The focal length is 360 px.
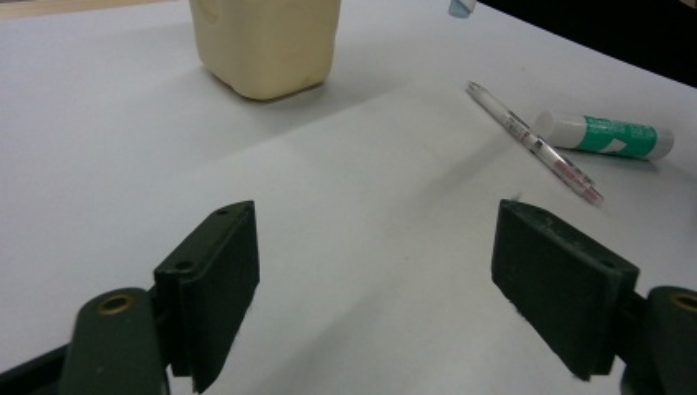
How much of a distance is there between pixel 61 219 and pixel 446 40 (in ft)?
1.290

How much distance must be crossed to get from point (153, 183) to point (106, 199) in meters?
0.023

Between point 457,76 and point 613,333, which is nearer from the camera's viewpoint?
point 613,333

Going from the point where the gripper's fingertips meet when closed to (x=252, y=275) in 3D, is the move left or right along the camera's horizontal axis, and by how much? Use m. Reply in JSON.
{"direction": "left", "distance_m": 0.035}

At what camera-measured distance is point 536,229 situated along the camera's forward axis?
0.269 ft

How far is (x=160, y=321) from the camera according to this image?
6.4 cm

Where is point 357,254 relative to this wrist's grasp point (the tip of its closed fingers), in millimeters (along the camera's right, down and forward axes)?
(-5, 21, 66)

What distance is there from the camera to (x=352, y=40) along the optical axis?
0.368 meters

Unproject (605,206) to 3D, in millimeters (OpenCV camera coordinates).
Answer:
(172, 6, 236)

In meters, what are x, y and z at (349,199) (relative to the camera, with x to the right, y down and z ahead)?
(0.001, 0.001, 0.205)

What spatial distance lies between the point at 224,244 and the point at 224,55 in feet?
0.655

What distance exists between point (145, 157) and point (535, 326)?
208 millimetres

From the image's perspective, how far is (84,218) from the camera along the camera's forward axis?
0.169 meters

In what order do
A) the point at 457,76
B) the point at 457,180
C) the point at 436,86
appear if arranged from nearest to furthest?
the point at 457,180
the point at 436,86
the point at 457,76

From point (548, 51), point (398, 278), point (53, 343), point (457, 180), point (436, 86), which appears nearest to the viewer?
point (53, 343)

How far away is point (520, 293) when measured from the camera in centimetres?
8.9

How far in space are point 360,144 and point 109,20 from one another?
0.869 ft

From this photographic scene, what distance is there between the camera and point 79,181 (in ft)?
0.604

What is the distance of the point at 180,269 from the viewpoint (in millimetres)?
67

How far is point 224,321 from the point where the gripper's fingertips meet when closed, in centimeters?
5.5

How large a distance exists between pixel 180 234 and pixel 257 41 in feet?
0.407

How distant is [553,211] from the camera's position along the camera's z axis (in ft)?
0.740

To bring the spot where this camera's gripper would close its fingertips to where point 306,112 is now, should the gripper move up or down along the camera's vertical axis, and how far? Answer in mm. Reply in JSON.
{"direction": "up", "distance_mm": 69}

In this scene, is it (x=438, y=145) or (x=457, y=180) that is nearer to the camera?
(x=457, y=180)

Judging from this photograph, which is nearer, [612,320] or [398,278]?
[612,320]

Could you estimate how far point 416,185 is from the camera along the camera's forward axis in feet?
0.733

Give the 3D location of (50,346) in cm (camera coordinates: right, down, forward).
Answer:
(-10.9, 5.4, 12.9)
